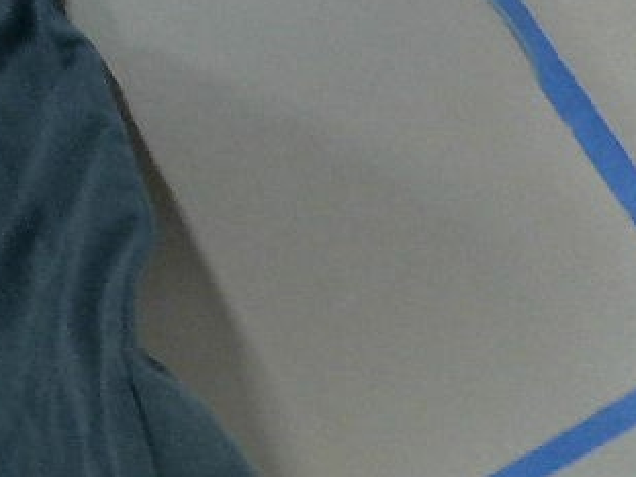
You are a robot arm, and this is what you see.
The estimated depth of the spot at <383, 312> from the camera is 31.9 cm.
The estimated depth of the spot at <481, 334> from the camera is 31.5 cm.
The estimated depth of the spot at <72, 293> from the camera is 30.2 cm.
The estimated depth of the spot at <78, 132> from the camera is 31.7 cm.
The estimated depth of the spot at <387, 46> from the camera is 31.6 cm.
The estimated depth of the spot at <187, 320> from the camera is 32.9 cm.
